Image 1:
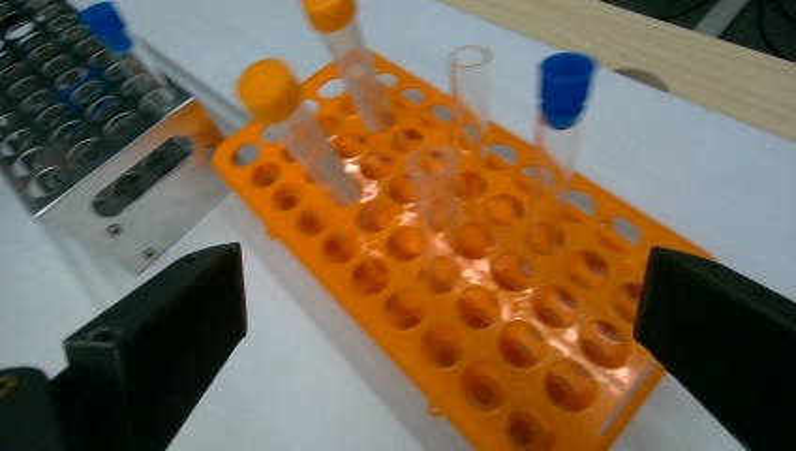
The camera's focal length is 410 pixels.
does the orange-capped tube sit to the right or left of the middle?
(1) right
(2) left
2
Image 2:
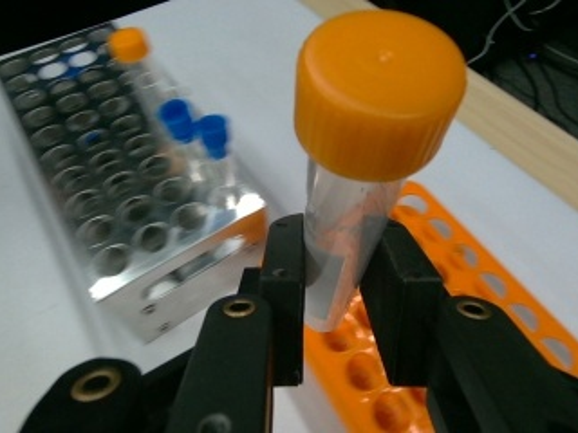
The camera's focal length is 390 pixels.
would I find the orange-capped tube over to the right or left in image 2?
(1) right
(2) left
1
